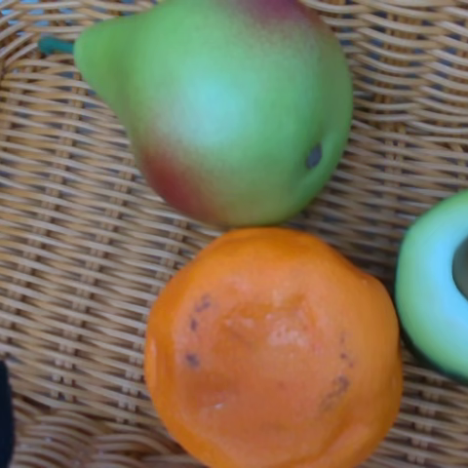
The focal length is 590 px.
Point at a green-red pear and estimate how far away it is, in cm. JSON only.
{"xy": [223, 108], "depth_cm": 14.3}
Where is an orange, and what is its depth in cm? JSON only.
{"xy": [274, 345], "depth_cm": 14.8}
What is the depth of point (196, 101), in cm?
14.4
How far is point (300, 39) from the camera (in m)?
0.149
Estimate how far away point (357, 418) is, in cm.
14.4
